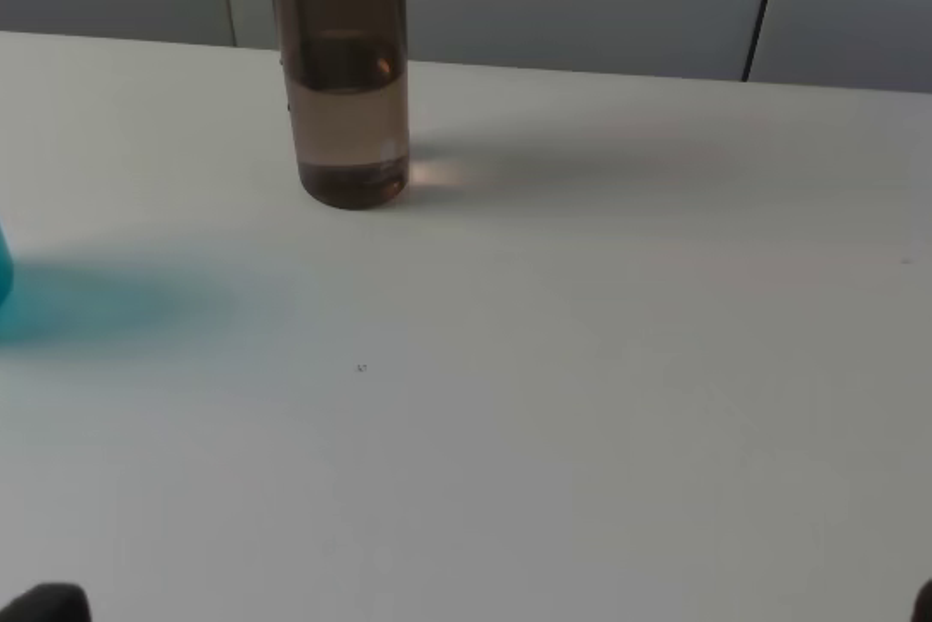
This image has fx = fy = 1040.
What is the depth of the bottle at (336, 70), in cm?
52.9
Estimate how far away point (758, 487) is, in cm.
44.8
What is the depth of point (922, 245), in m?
0.572
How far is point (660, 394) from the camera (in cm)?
48.3
